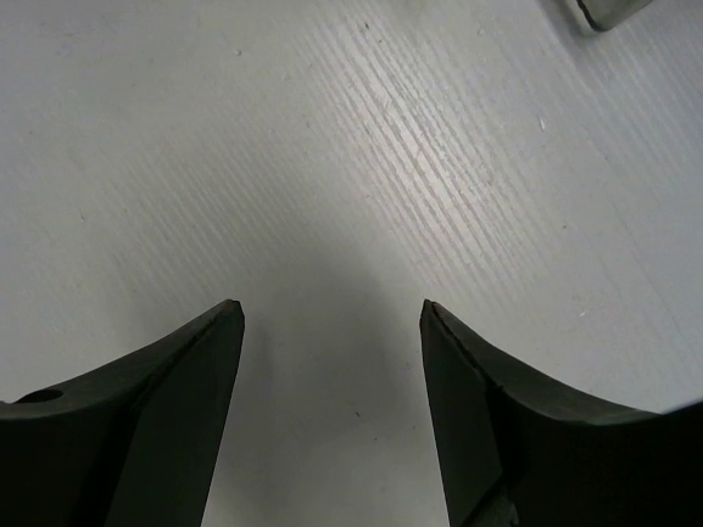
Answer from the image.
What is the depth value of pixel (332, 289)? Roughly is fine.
205 millimeters.
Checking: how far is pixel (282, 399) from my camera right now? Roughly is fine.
Approximately 209 millimeters.
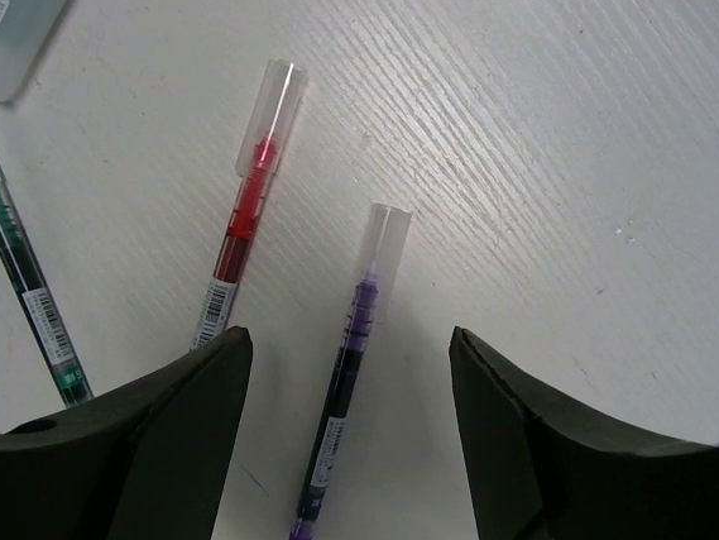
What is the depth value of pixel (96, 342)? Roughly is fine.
199 millimeters.
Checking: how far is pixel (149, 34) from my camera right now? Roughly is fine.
Approximately 189 millimeters.
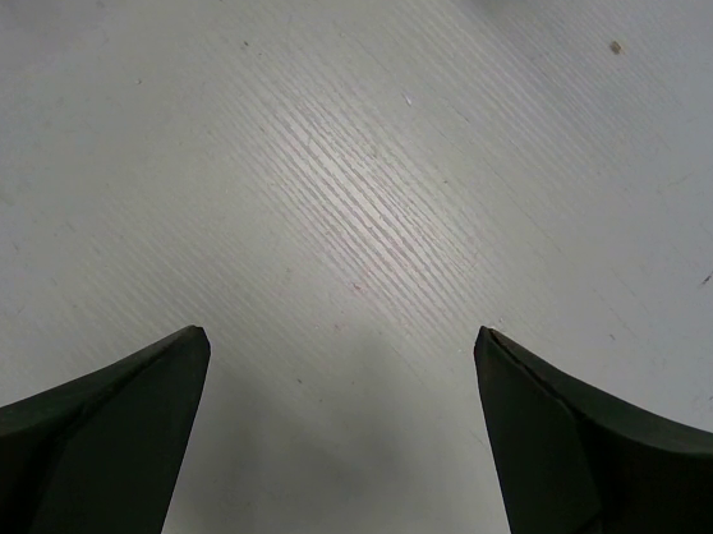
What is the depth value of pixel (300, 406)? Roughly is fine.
237 millimeters.
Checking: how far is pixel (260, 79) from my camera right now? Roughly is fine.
Approximately 245 millimeters.
